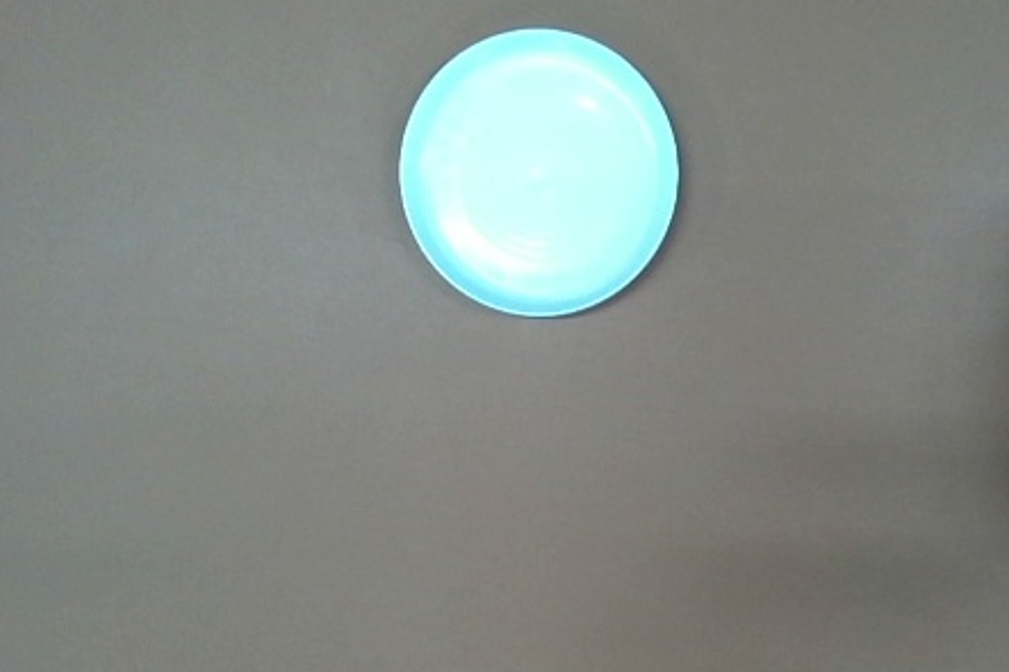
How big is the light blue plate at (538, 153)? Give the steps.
Physical span ≈ 18.4 cm
Opposite edges: (538, 30), (538, 315)
Apparent span = 315 - 30 = 285 px
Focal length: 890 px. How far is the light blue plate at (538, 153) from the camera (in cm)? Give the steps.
Depth = focal length · physical span / apparent span = 890 · 18.4 / 285 = 57.5 cm
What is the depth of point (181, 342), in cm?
61.8
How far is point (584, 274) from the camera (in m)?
0.601
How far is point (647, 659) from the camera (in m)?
0.648
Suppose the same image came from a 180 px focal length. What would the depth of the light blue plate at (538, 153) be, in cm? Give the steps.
Depth = focal length · physical span / apparent span = 180 · 18.4 / 285 = 11.6 cm
